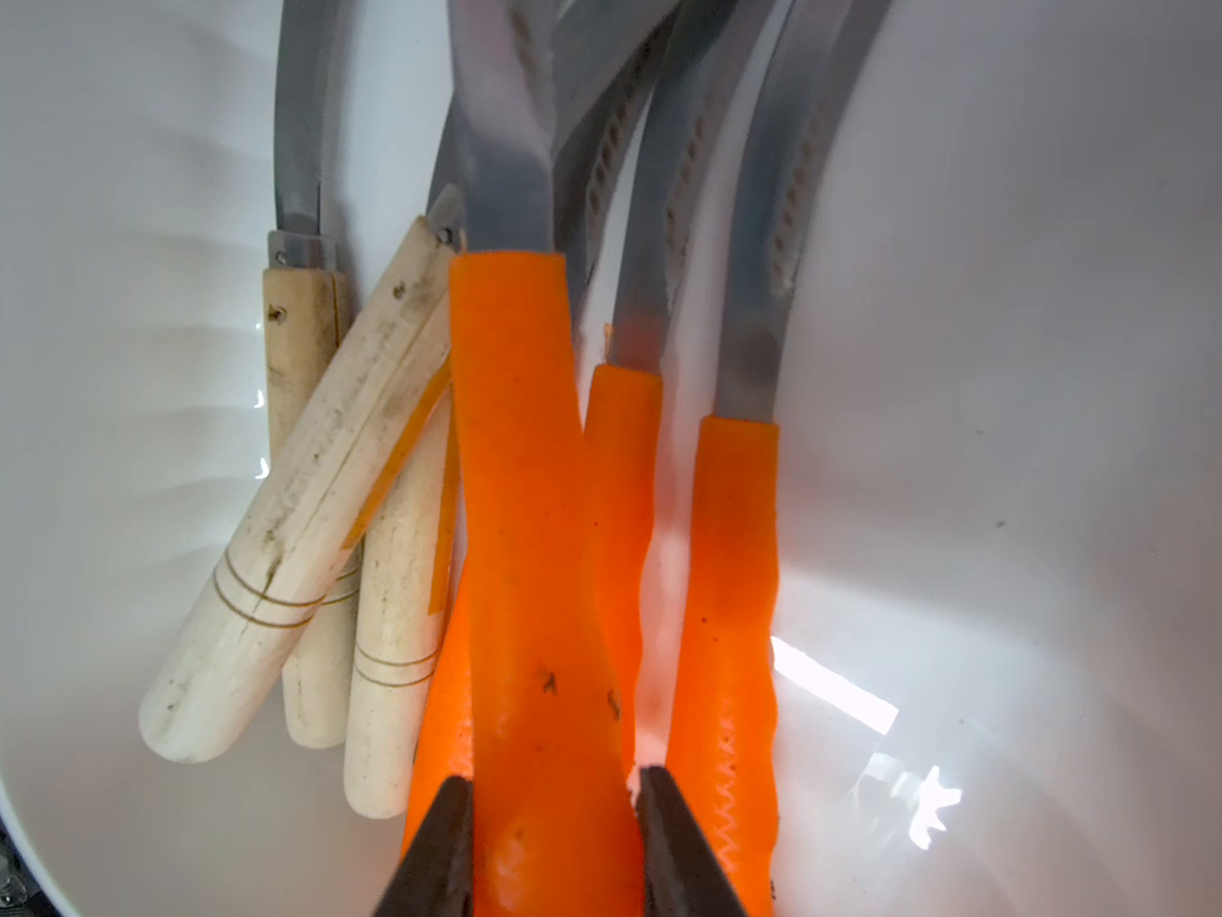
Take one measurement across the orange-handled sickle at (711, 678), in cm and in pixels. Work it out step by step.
Real size: about 2.1 cm
Edge pixels: (677, 678), (771, 678)
Size in the image = 771 - 677 = 94 px
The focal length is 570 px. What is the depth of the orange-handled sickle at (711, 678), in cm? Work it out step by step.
Distance from the camera = focal length * real size / size in the image = 570 * 2.1 / 94 = 12.7 cm
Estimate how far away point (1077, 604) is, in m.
0.11
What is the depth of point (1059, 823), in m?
0.12
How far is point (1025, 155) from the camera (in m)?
0.10
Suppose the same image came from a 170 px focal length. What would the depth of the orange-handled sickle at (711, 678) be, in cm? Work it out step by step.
Distance from the camera = focal length * real size / size in the image = 170 * 2.1 / 94 = 3.8 cm
